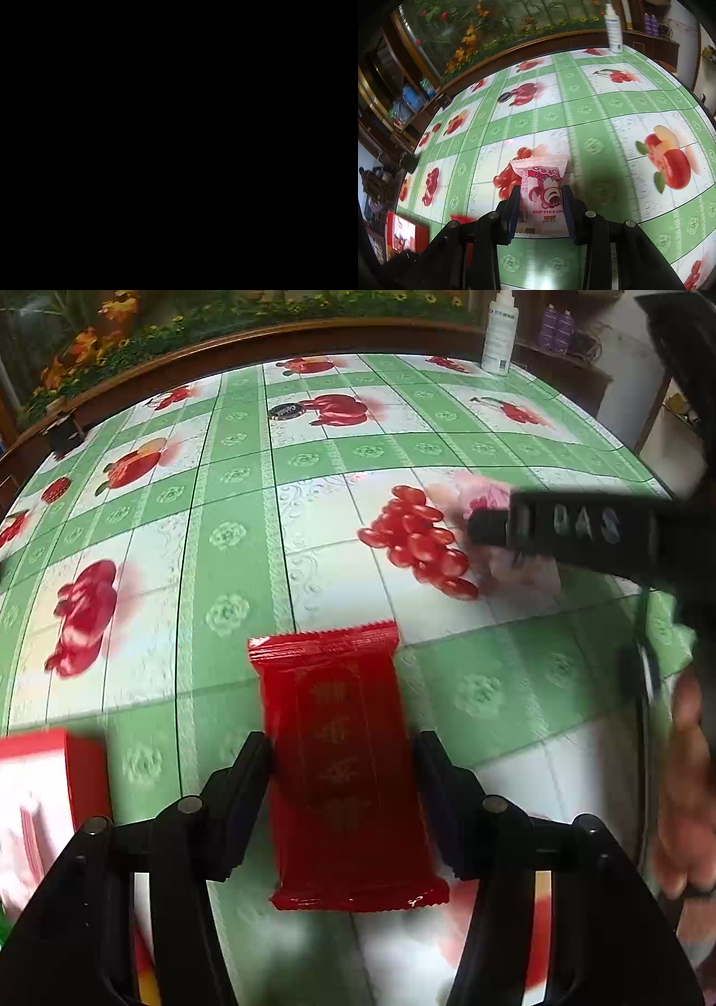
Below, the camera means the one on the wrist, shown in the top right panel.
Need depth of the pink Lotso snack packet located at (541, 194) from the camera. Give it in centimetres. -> approx. 10.4cm
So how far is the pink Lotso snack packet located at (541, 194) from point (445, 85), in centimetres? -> approx. 151.7cm
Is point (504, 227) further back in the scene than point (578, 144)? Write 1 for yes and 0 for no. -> 0
